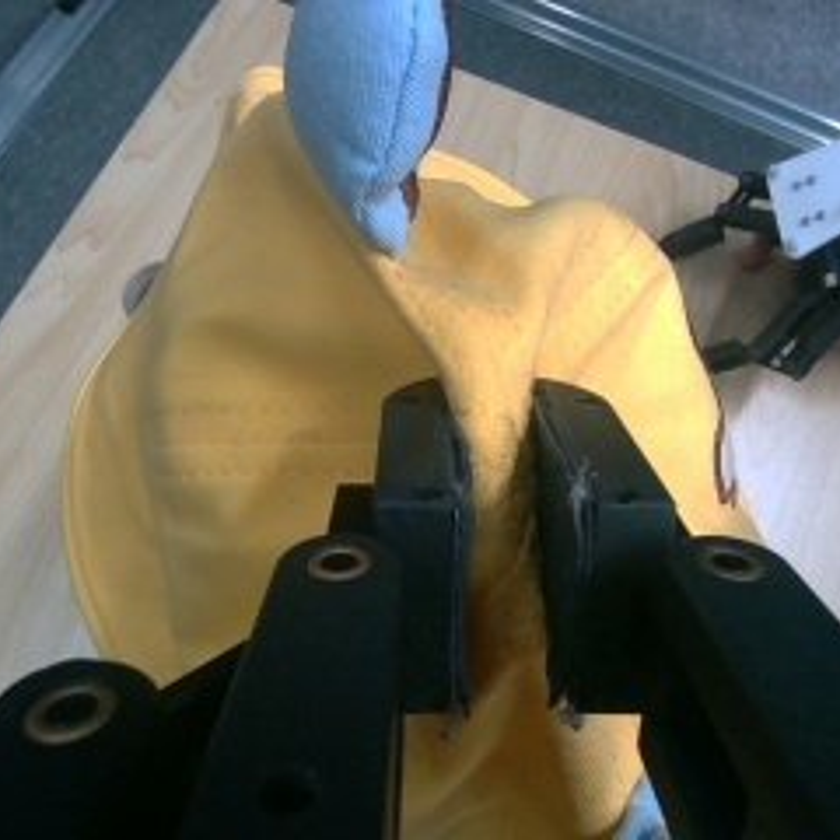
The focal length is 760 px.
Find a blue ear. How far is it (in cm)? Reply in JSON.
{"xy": [365, 47], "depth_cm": 8.8}
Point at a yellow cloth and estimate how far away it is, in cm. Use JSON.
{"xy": [288, 323], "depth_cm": 13.4}
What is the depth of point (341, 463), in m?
0.133
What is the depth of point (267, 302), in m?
0.136
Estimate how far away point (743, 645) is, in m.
0.062
